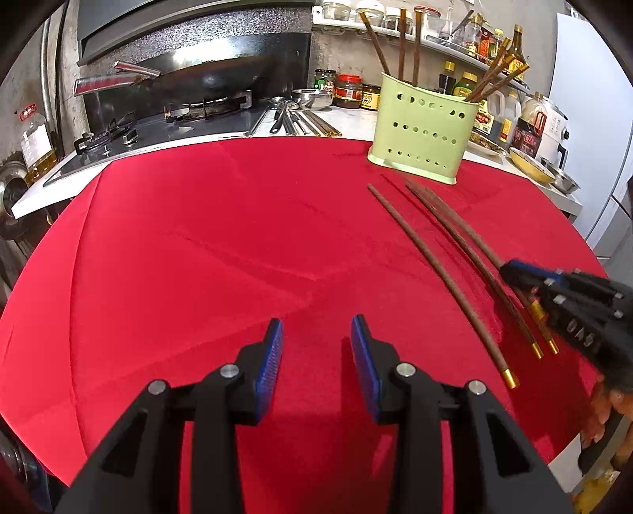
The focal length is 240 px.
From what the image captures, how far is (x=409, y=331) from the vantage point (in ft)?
0.50

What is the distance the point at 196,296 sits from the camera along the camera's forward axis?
15.9 cm

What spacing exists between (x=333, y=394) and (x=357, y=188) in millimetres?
222

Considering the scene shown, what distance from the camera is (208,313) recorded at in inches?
5.95

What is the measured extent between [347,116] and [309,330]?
614mm

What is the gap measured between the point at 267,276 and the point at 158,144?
1.406 ft

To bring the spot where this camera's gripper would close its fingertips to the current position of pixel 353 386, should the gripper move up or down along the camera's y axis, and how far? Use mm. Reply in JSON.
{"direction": "down", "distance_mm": 34}

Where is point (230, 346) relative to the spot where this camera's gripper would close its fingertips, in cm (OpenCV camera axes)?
(-5.2, 1.4, 0.7)

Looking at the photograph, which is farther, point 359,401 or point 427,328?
point 427,328

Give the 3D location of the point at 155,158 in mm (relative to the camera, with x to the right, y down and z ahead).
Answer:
(-280, -188, 328)

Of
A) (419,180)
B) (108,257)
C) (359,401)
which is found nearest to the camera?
(359,401)

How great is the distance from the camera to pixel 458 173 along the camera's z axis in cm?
34.6

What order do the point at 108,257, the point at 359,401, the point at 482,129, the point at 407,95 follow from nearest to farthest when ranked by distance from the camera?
the point at 359,401, the point at 108,257, the point at 407,95, the point at 482,129

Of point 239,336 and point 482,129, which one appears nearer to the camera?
point 239,336

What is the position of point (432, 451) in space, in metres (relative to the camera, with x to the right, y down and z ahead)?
(0.028, 0.044, 0.041)

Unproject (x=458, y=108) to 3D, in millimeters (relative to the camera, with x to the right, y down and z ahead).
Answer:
(187, -207, 228)

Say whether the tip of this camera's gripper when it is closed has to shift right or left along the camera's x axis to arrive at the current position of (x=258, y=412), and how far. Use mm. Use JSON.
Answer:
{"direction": "left", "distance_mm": 17}

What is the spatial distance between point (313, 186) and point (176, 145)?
1.020 feet

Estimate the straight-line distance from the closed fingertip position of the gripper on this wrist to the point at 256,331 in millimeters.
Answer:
40

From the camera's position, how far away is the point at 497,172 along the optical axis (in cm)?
39.7

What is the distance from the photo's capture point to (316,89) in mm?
611

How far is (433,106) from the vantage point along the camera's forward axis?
240 millimetres

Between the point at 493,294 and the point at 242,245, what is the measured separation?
0.23 meters

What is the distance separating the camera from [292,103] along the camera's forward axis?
1.853ft

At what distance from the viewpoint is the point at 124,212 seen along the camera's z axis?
8.86 inches

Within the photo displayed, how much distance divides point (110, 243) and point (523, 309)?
41.5 centimetres

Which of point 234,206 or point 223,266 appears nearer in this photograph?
point 223,266
